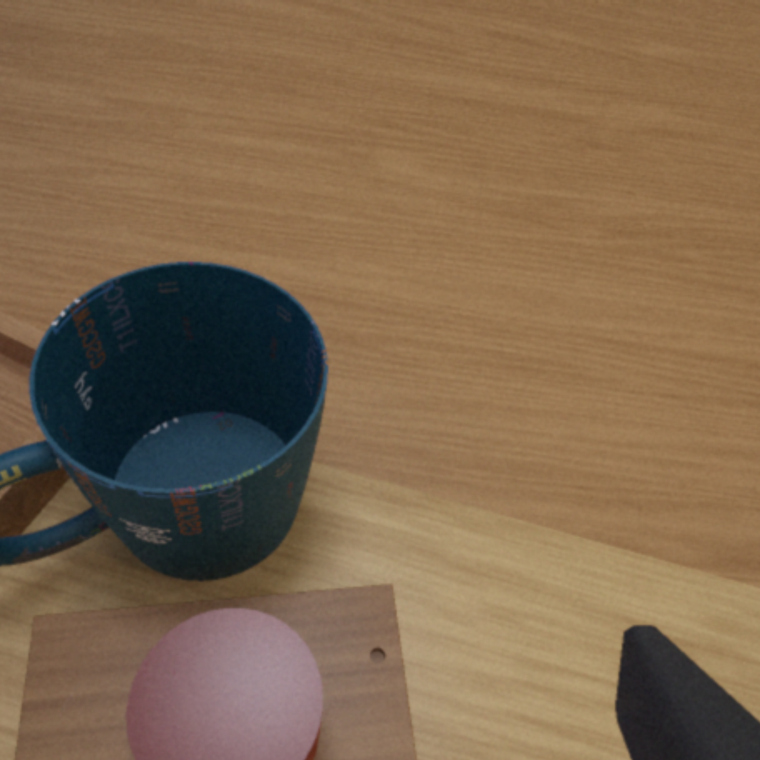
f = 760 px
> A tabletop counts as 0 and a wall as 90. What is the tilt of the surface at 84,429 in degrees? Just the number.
84
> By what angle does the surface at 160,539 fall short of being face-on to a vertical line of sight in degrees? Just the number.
84
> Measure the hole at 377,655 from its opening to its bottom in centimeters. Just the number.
0.4
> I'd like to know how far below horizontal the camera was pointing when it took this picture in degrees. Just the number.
53
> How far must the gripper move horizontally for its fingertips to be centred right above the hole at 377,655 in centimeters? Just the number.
6.8
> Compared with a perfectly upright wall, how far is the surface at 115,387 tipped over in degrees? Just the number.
6
